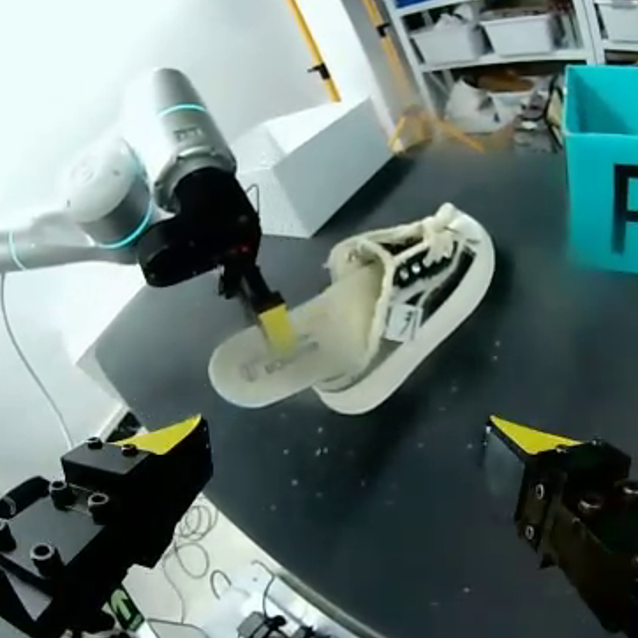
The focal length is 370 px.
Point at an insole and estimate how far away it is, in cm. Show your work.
Position in the image: (251, 374)
Endpoints: (290, 313), (324, 377)
Apparent size = sqrt((324 - 290)^2 + (377 - 313)^2) = 72 px
Physical size: about 6.0 cm
Distance from the camera = focal length * physical size / apparent size = 370 * 6.0 / 72 = 30.8 cm
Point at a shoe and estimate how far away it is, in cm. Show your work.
Position in the image: (430, 268)
Endpoints: (335, 247), (436, 346)
Apparent size = sqrt((436 - 335)^2 + (346 - 247)^2) = 141 px
Physical size: about 13.6 cm
Distance from the camera = focal length * physical size / apparent size = 370 * 13.6 / 141 = 35.7 cm
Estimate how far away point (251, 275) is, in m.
0.311
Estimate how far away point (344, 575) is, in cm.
22.6
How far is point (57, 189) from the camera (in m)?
1.176
